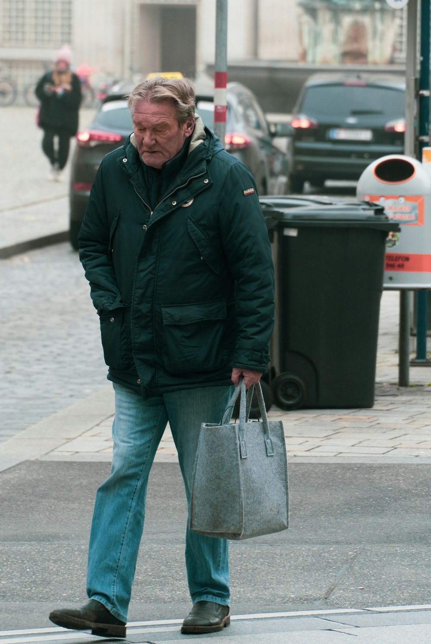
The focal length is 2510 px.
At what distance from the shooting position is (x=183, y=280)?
7.51 metres

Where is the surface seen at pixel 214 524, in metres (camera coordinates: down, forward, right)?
(0.60, 7.42, 0.00)

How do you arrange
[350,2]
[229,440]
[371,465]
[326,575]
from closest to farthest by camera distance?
[229,440]
[326,575]
[371,465]
[350,2]

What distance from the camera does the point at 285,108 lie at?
61969 millimetres

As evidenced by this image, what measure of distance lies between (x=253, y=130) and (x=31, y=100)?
49346mm

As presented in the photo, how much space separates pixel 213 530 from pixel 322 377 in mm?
6582

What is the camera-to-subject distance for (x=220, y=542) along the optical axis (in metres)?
7.86

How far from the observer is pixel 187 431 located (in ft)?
25.4

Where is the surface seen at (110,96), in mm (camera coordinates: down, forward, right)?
(-2540, 28203, -1180)

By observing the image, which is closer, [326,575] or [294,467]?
[326,575]

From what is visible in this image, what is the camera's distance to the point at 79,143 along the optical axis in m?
27.0

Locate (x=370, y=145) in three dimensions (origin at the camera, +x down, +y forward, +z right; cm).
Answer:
(-257, 3637, 225)

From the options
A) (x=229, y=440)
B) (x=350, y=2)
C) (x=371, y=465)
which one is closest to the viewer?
(x=229, y=440)

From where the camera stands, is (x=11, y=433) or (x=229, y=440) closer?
(x=229, y=440)

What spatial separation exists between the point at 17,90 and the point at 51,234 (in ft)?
165

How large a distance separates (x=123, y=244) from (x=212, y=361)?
45 cm

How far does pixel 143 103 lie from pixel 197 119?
385 mm

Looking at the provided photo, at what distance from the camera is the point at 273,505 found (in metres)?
7.55

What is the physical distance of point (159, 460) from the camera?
12.2 m

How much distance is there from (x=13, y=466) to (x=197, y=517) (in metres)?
4.69

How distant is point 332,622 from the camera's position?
7.88 metres

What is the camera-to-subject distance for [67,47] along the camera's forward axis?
42281mm
